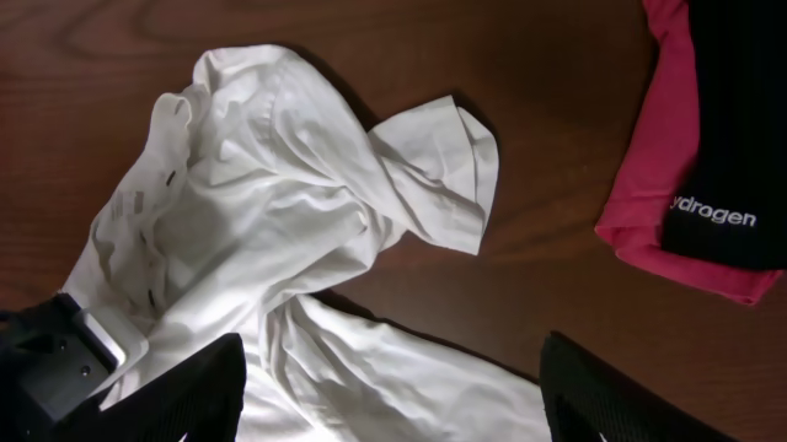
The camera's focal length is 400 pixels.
<question>what sideways move puts the gripper in line with the cloth at [266, 197] in mm? A rough figure will do.</question>
<answer>103 left</answer>
<question>Teleop check — nudging the hand 400 mm forward, would it still be short of the cloth at [266, 197]? Answer yes or no.</question>
<answer>No</answer>
